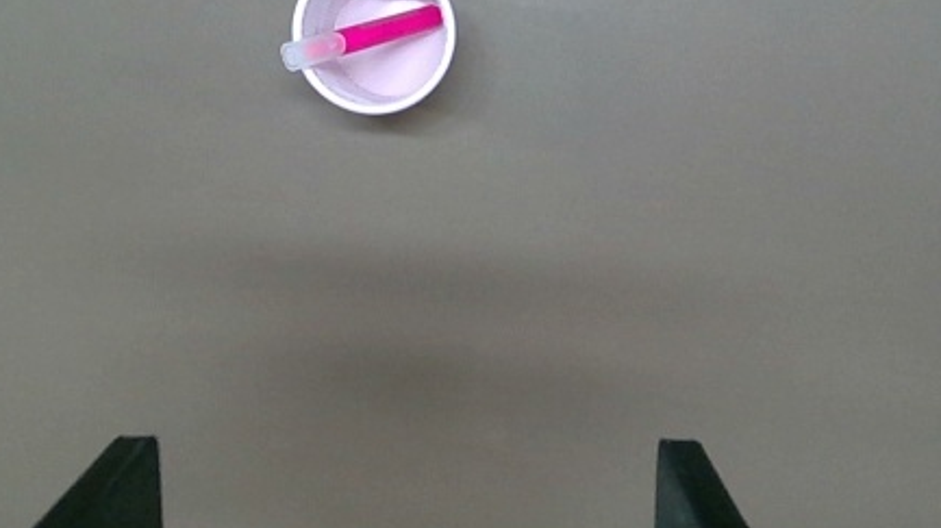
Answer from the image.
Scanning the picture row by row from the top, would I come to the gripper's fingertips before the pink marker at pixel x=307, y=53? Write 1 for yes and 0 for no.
0

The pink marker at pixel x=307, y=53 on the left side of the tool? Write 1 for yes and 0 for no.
1

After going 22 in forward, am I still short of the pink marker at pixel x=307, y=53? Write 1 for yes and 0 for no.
0

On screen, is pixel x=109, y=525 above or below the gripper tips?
below

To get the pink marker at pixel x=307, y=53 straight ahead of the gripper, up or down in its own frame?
up

